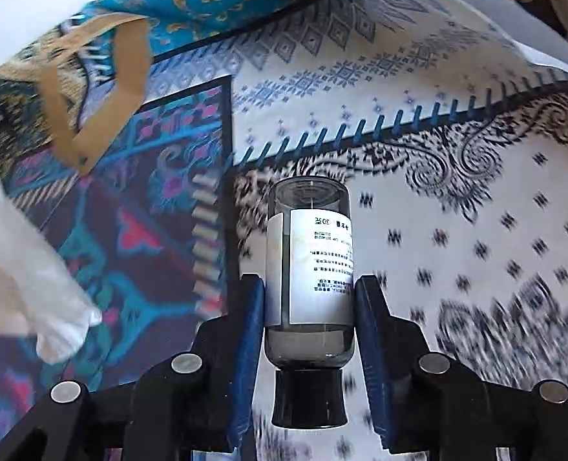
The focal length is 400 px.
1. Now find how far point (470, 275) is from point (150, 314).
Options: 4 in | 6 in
6 in
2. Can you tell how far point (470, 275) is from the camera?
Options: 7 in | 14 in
7 in
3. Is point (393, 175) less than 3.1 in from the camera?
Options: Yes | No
No
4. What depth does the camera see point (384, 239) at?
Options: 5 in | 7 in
7 in
